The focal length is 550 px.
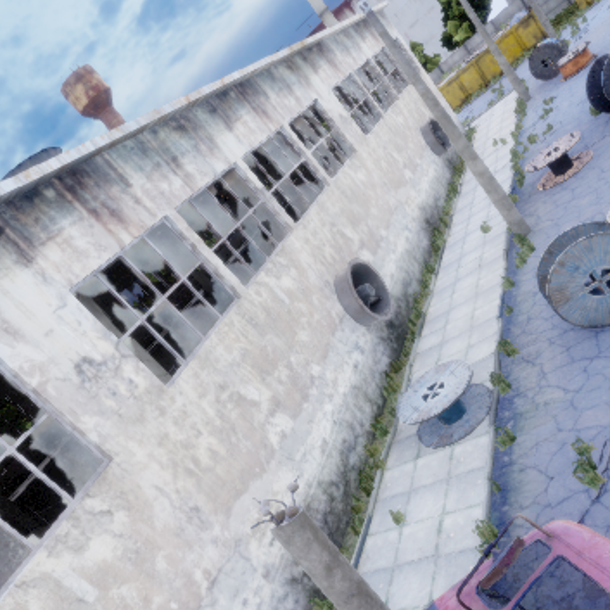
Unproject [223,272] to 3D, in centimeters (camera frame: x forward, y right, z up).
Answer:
(1386, -203, 75)

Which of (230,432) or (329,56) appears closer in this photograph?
(230,432)

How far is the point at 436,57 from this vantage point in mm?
68374

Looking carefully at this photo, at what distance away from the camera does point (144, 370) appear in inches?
419

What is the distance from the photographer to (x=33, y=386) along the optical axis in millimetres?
8911

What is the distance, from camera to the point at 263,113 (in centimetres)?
1943

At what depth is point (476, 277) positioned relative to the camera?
19.2m

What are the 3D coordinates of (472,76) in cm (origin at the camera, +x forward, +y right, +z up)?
(5144, 1465, 1966)

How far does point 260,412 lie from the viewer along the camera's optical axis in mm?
12366

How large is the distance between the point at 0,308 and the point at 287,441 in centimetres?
654

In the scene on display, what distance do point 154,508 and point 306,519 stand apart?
17.0ft

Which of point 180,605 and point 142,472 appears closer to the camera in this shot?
point 180,605

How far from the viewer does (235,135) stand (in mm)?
17413

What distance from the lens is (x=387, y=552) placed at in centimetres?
1093

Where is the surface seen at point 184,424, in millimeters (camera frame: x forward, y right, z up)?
(10688, -2401, -2394)

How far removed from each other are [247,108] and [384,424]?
36.4 ft

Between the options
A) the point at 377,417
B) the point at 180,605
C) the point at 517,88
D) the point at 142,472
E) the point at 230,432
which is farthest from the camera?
the point at 517,88

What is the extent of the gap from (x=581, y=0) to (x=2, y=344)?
51.9 m

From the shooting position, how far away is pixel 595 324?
11978mm

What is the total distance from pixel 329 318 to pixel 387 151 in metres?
13.1

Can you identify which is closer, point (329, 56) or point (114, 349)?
point (114, 349)

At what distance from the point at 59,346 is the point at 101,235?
290cm

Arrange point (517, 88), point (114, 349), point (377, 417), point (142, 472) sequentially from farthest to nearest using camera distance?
1. point (517, 88)
2. point (377, 417)
3. point (114, 349)
4. point (142, 472)
